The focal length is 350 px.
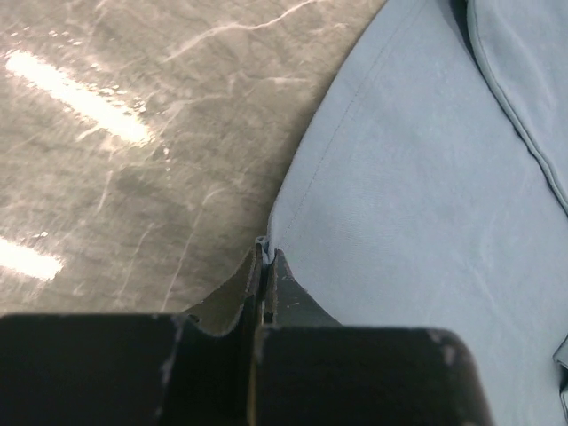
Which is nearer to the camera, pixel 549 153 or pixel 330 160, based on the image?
pixel 330 160

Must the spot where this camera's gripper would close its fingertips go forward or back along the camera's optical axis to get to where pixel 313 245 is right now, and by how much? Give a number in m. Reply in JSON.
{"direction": "forward", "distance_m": 0.068}

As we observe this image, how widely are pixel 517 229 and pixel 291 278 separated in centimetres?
30.1

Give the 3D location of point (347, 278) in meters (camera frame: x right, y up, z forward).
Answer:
(0.043, -0.042, 0.231)

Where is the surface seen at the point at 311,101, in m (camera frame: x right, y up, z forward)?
(0.017, 0.068, 0.209)

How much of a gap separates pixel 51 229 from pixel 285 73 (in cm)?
14.5

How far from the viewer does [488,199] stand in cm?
29.5

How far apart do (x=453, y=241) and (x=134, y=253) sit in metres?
0.237

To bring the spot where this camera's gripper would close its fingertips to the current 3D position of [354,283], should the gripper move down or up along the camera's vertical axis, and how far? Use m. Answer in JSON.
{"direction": "down", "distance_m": 0.028}

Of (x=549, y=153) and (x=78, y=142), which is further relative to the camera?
(x=549, y=153)

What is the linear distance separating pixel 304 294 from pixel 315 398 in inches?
2.58

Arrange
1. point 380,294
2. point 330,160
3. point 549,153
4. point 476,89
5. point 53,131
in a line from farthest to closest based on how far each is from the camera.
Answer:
point 549,153 → point 476,89 → point 380,294 → point 330,160 → point 53,131

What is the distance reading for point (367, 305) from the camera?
242mm

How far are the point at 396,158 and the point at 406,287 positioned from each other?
0.096 metres

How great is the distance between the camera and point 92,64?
0.157 m

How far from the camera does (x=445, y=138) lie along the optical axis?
0.261 meters

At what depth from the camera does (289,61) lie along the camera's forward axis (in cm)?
20.0

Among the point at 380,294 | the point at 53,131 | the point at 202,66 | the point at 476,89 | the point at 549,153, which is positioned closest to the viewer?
the point at 53,131

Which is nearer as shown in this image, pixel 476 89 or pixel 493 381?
pixel 476 89

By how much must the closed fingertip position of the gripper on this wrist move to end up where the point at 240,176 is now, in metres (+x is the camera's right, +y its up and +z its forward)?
(-0.017, 0.040, 0.046)

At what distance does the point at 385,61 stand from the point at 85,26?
0.572ft

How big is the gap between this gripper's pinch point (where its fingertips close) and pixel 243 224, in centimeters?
5.4

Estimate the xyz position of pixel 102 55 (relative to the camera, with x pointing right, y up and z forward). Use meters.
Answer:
(-0.083, 0.074, 0.159)

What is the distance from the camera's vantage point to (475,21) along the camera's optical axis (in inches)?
9.86

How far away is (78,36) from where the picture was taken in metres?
0.154

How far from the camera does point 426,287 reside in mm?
268

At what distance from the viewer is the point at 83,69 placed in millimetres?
156
